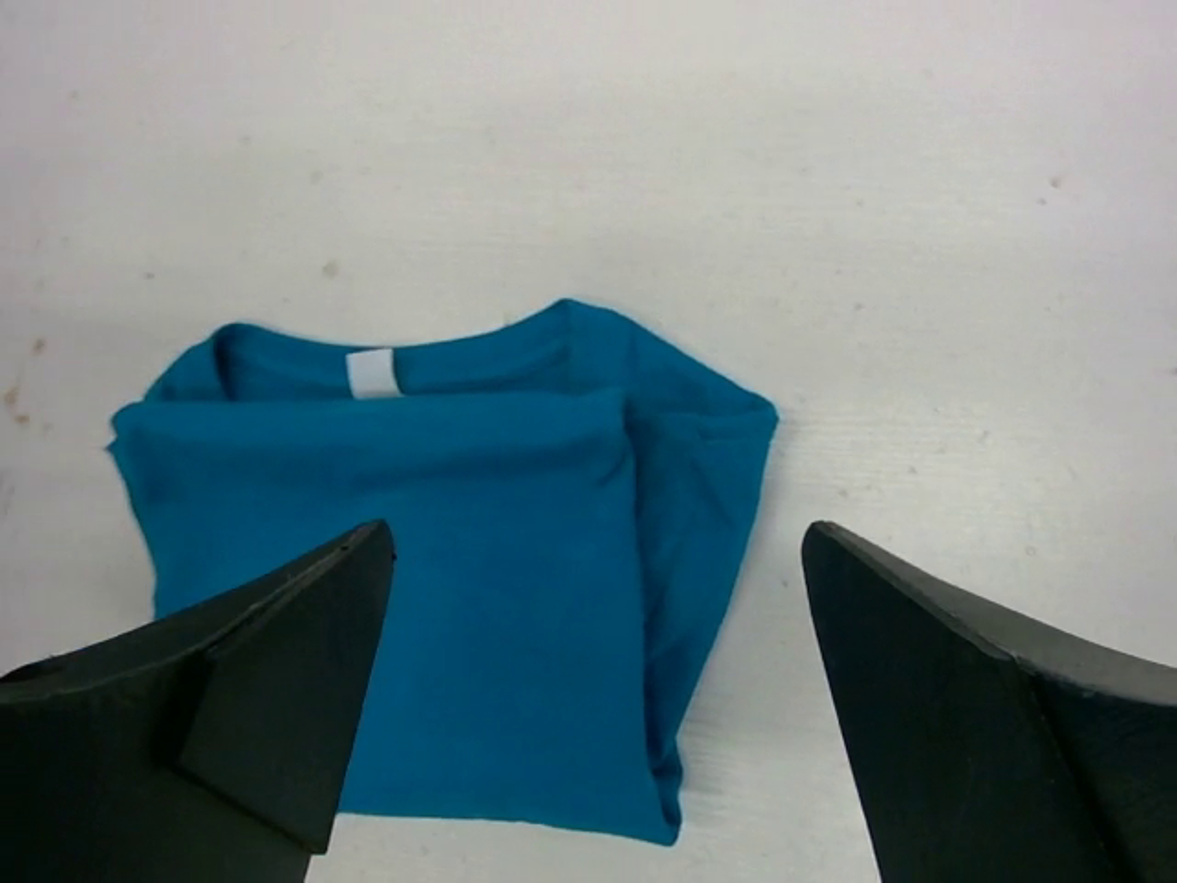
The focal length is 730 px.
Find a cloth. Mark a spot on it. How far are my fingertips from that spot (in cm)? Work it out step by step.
Where the fingertips would meet: pixel (596, 540), depth ~ 14.9 cm
Cloth: pixel (561, 470), depth ~ 28.8 cm
Forward = object depth - fingertip depth = 28.8 - 14.9 = 13.9 cm
Right of the fingertips ~ -1.5 cm
Down from the fingertips ~ -1.1 cm
Total distance = sqrt(forward**2 + right**2 + down**2) = sqrt(13.9**2 + (-1.5)**2 + (-1.1)**2) = 14.0 cm
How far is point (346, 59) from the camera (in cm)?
33.3
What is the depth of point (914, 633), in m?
0.098
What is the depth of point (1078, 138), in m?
0.270
